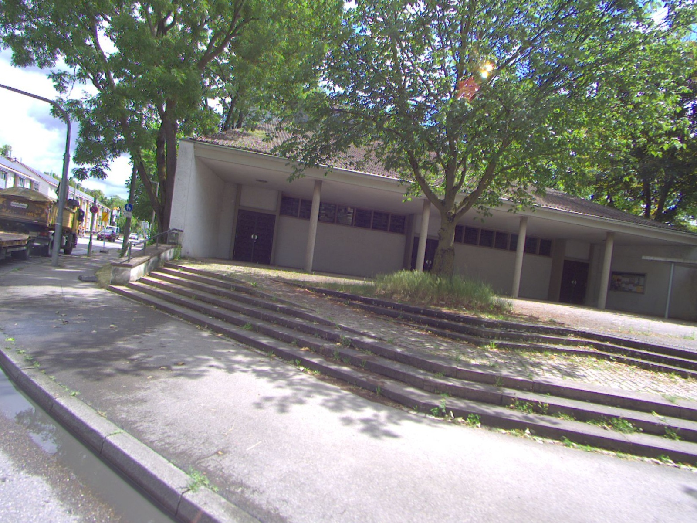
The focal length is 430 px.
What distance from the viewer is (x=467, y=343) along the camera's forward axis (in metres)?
6.84

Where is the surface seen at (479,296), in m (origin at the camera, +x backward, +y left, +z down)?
(-10.13, -3.09, 0.79)

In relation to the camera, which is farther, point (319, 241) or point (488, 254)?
point (488, 254)

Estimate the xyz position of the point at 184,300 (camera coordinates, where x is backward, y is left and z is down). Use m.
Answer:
(-9.10, 3.49, 0.79)

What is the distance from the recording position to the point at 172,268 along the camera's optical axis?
12.9 metres

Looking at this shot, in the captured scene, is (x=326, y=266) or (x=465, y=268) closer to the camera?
(x=326, y=266)

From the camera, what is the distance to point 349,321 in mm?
7344

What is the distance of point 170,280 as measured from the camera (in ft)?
36.9

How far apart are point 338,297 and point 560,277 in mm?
19368

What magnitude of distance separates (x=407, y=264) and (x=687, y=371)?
1643 centimetres

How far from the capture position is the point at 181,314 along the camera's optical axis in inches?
319

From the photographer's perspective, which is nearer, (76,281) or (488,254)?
(76,281)

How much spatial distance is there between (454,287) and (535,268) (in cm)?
1759

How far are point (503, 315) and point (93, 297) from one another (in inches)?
351

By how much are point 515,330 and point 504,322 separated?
260 millimetres

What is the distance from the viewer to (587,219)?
1924cm

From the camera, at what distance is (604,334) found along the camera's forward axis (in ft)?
26.8

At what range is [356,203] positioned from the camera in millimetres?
21713

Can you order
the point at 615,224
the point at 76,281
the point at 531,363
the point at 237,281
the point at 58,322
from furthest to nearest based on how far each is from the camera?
the point at 615,224
the point at 76,281
the point at 237,281
the point at 58,322
the point at 531,363

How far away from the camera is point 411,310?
8609 millimetres

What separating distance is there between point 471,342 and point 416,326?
3.65 ft

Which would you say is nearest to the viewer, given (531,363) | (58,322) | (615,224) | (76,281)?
(531,363)

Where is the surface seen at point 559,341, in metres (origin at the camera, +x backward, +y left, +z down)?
(-7.50, -3.71, 1.34)
